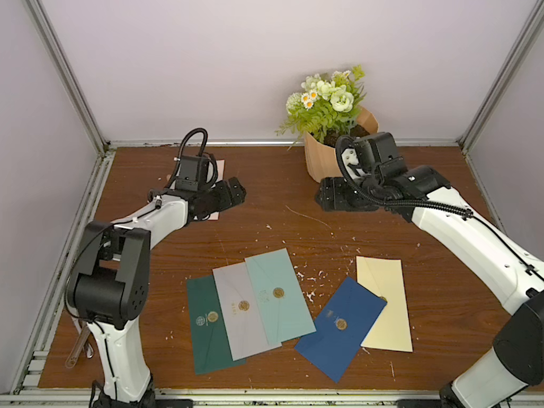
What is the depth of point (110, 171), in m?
1.185
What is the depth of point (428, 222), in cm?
55.2
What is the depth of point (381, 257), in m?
0.981
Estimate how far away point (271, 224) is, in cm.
104.5
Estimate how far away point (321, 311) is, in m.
0.889
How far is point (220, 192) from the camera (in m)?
0.910
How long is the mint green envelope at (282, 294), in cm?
21.4
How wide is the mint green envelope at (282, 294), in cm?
10.4
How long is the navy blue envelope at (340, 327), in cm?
21.4
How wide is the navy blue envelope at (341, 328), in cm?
11.7
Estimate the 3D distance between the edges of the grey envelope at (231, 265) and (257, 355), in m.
0.219
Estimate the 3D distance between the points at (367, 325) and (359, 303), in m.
0.052
